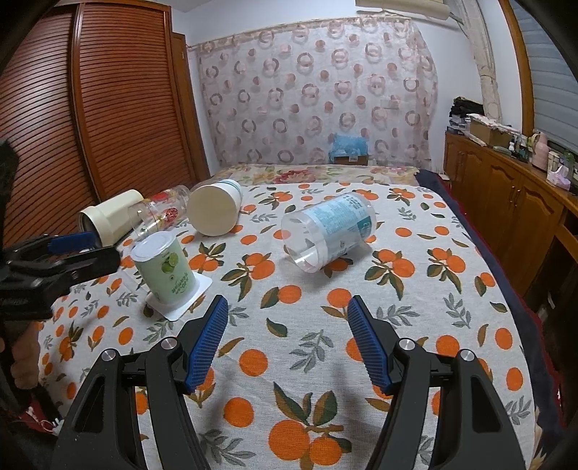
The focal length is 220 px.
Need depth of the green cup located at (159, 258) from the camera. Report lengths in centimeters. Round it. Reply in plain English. Seen from the camera, the green cup located at (159, 258) lies at a depth of 16cm.
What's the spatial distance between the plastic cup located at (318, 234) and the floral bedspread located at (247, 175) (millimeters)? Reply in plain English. A string stretched from the plastic cup located at (318, 234) to the floral bedspread located at (247, 175) would measure 1271mm.
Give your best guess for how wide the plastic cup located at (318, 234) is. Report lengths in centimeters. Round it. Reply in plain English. The width across the plastic cup located at (318, 234) works out to 5cm.
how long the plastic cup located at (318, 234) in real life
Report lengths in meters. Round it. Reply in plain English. Taking its longest dimension, the plastic cup located at (318, 234) measures about 0.10m.
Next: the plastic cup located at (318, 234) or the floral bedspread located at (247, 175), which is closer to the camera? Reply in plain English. Of the plastic cup located at (318, 234) and the floral bedspread located at (247, 175), nearest the camera position is the plastic cup.
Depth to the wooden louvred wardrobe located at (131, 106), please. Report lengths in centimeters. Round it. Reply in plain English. The camera is separated from the wooden louvred wardrobe located at (131, 106) by 76cm.
